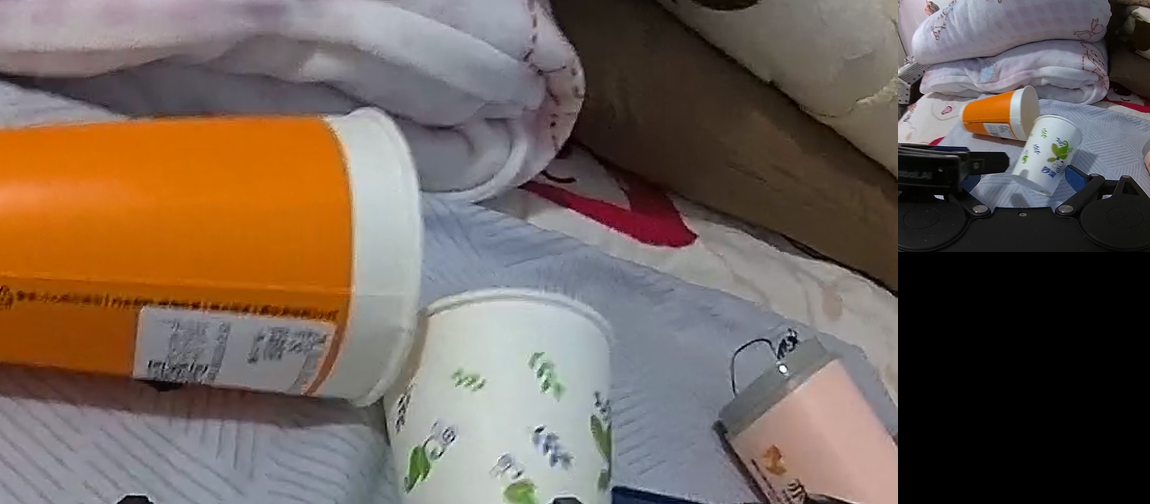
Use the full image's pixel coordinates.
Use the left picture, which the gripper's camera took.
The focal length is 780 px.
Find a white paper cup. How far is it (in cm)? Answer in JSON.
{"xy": [498, 441], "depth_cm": 19.0}
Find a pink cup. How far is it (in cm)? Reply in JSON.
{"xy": [824, 441], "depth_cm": 26.2}
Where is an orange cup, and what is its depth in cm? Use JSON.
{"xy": [153, 255], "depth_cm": 17.3}
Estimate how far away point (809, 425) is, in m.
0.27
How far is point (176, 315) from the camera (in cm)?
18.0
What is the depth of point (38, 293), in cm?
16.9
